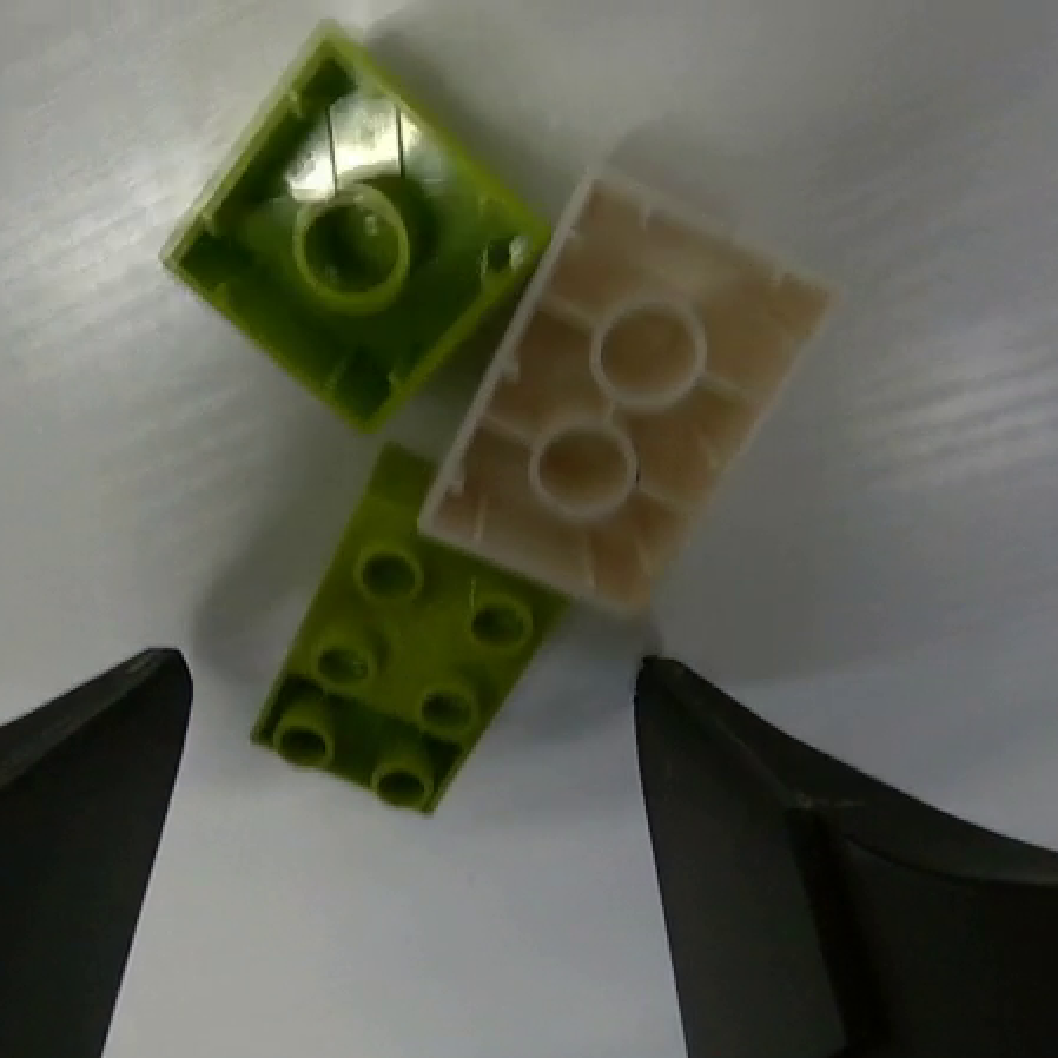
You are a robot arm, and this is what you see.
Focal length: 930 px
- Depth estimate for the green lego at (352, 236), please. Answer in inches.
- 4.2 inches.
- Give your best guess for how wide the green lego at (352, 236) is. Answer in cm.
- 3.2 centimeters.
